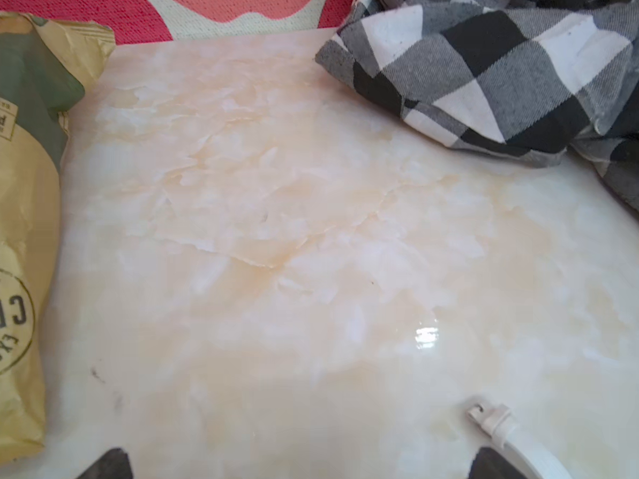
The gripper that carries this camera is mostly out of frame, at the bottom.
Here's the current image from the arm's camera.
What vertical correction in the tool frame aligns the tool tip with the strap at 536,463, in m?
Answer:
0.042 meters down
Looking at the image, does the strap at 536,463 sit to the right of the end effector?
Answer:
Yes
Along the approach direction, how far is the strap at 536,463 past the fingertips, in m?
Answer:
Approximately 0.031 meters
